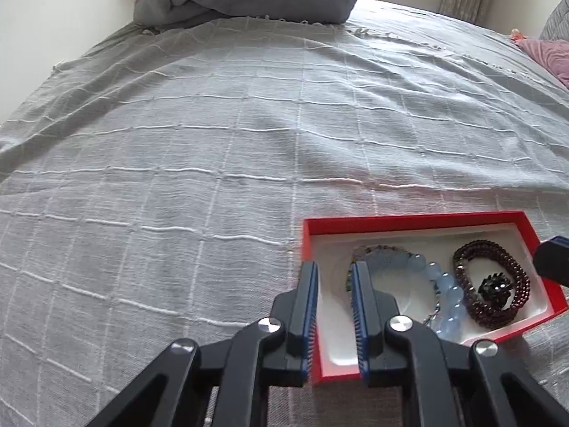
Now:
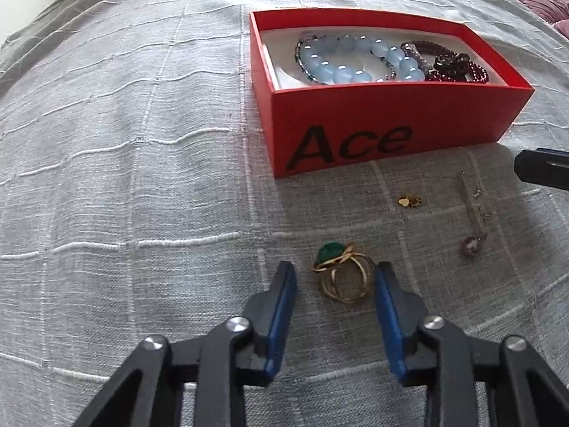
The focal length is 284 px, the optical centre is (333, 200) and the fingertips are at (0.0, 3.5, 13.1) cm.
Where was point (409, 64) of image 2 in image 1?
[456, 296]
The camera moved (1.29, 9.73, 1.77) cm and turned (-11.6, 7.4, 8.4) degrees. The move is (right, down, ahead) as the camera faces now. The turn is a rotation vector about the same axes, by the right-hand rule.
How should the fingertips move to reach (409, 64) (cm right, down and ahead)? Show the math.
Same point in image 1: (456, 296)
Lens distortion: too large to triangulate
Estimated depth ≈ 15.5 cm
Right of the camera ≈ 4.7 cm
Down from the camera ≈ -8.3 cm
Offset = (right, down, depth) - fingertips = (4.7, -8.3, 15.5) - (0.0, 3.5, 13.1) = (4.7, -11.8, 2.4) cm
Between the fingers? no
